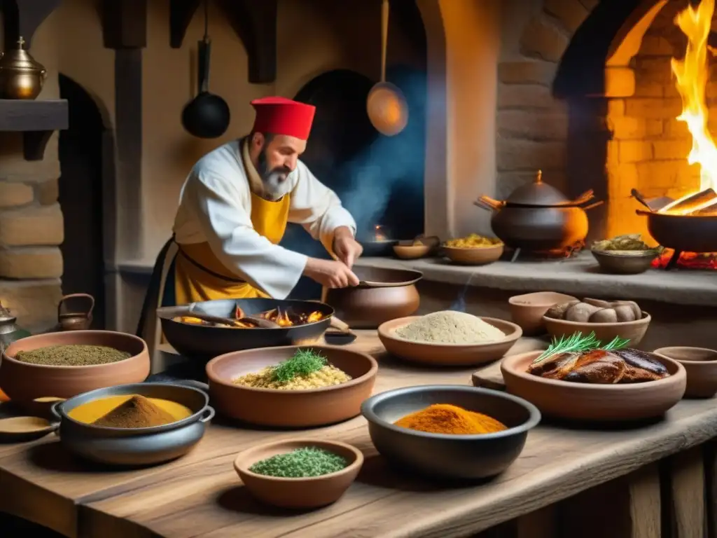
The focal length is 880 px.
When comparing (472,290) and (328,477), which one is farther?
(472,290)

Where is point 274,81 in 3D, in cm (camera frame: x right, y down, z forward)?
(-55, -122, 574)

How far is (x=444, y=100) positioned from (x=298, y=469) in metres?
3.75

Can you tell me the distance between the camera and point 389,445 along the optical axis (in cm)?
157

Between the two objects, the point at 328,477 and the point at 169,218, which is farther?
the point at 169,218

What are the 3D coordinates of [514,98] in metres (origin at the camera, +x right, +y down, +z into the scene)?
(0.88, -0.96, 4.99)

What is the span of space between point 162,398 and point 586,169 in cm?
372

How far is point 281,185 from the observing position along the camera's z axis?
3410mm

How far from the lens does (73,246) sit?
17.9 feet

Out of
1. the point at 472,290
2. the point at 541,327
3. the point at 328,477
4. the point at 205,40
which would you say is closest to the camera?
the point at 328,477

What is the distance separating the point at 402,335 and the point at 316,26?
12.4 feet

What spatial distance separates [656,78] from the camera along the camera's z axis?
16.7 ft

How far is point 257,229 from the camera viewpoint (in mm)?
3482

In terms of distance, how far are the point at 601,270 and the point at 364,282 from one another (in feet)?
5.94

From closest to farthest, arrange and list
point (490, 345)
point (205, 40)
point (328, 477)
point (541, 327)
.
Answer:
point (328, 477), point (490, 345), point (541, 327), point (205, 40)

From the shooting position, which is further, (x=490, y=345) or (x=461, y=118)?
(x=461, y=118)

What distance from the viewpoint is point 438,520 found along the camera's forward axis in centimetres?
140

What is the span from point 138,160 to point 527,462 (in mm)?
4016

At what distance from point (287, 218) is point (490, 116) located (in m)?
1.87

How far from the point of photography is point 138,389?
1796 millimetres

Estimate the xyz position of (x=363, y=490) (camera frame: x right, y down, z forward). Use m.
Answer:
(0.01, 0.38, 1.52)

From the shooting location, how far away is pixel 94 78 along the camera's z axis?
504 centimetres

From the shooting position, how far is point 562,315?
2510 millimetres
